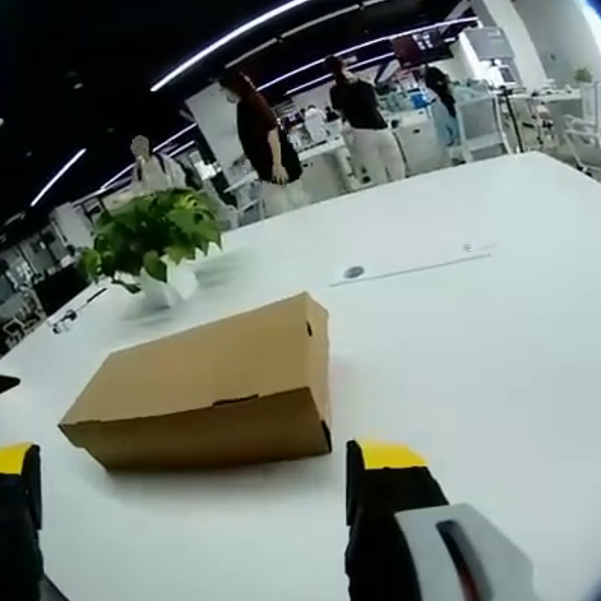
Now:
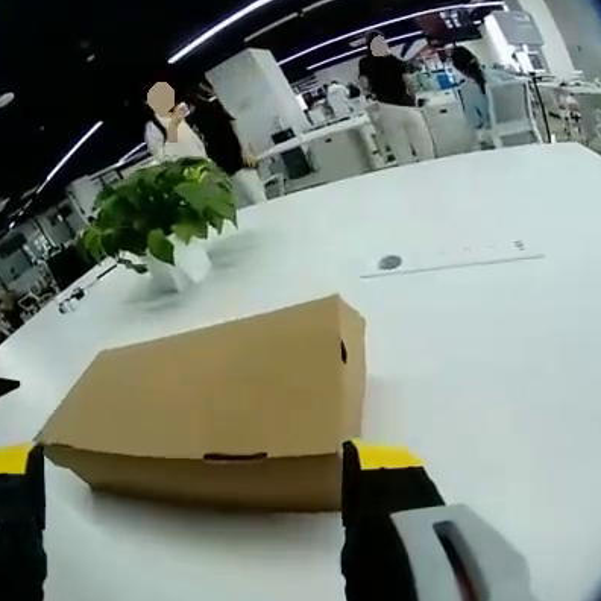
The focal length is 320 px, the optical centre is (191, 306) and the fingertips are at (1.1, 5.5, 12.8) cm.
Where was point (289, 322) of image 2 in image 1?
[268, 314]
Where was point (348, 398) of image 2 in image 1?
[313, 360]
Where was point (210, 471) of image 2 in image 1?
[213, 423]
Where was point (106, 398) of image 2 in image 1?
[124, 383]
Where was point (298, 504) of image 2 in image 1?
[288, 451]
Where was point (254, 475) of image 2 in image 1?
[250, 421]
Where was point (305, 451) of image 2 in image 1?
[287, 390]
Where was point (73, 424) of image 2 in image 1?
[96, 405]
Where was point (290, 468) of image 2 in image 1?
[279, 410]
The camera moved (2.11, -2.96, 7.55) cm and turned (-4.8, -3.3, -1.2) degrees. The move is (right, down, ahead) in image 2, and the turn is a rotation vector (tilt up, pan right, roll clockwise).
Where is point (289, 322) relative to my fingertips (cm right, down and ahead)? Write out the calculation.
In image 1: (268, 314)
Lens distortion: small
With the camera's turn undone = (268, 314) rotated by (4.8, 3.3, 1.2) degrees = (288, 289)
Parallax in y = 289 − 322 = -33 px
Pixels from centre = 289 − 306 = -17 px
Depth = (focal length × move down − pixels from centre × move ahead) / parallax = (320 × (-2.96) − (-17) × 7.55) / (-33) = (-947.2 − (-128.35)) / (-33) = -818.85 / (-33) = 24.8 cm
Right of the camera ≈ 7.9 cm
Down from the camera ≈ 1.3 cm
From the fingertips = (right, down, depth) − fingertips = (7.9, 1.3, 24.8) − (1.1, 5.5, 12.8) = (6.8, -4.2, 12.0) cm
Between the fingers? no
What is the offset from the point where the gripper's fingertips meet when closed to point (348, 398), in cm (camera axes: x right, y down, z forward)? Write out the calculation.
In image 1: (313, 360)
Lens distortion: too large to triangulate
Estimated depth ≈ 16.6 cm
Right of the camera ≈ 9.2 cm
Down from the camera ≈ 5.4 cm
From the fingertips = (right, down, depth) − fingertips = (9.2, 5.4, 16.6) − (1.1, 5.5, 12.8) = (8.1, -0.1, 3.8) cm
Between the fingers? no
